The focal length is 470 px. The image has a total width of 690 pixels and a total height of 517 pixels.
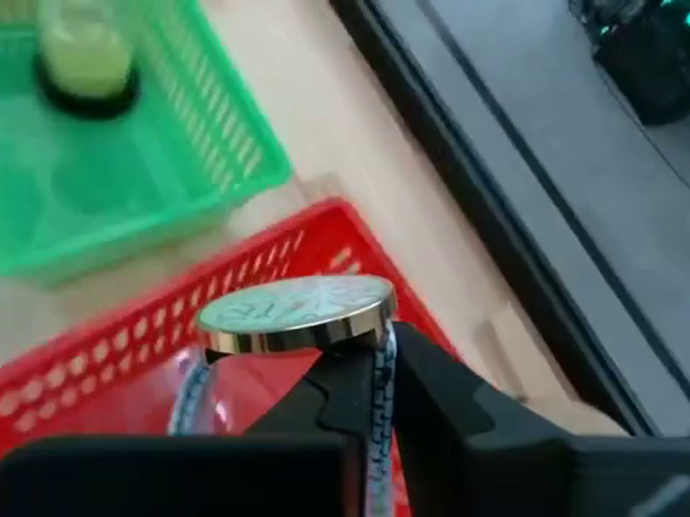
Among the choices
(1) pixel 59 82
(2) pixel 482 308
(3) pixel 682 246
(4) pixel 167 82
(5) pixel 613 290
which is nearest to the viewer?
(1) pixel 59 82

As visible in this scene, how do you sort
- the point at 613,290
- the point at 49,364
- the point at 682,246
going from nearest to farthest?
1. the point at 49,364
2. the point at 613,290
3. the point at 682,246

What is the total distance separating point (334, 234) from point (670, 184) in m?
2.475

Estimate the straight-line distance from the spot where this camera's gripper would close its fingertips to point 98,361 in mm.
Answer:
101

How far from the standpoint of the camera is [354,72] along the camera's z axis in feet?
1.011

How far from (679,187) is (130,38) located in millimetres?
2561

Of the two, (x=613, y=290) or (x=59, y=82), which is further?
(x=613, y=290)

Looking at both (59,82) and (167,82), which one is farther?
(167,82)

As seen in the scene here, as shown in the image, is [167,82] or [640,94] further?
[640,94]

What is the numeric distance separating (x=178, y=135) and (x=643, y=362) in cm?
179.7

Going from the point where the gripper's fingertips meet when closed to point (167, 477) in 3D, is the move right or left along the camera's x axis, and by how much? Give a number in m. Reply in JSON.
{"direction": "left", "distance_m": 0.022}

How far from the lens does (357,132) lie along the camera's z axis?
289mm

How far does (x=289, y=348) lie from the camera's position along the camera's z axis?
0.258 feet

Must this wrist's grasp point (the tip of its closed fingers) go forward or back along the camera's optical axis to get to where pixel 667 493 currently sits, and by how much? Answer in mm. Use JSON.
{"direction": "back", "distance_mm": 72}

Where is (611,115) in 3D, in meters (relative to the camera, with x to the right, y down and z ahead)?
(1.222, -0.656, 2.167)

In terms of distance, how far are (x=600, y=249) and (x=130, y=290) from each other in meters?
1.857

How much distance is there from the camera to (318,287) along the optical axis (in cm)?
10.3

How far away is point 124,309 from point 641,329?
1899 mm

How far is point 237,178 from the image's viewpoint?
20.9cm

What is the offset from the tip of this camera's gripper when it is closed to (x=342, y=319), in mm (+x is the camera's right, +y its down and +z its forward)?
(-8, -8, -27)

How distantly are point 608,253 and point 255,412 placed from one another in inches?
73.42

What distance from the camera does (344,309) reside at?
8.7cm

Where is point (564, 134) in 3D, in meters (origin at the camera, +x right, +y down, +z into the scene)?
(0.903, -0.513, 1.949)

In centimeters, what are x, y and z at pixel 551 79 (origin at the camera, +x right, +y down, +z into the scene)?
(90.8, -78.8, 207.9)

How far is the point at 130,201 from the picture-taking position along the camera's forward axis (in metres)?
0.212

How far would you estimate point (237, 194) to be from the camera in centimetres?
17.5

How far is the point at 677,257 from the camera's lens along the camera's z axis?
193.7 centimetres
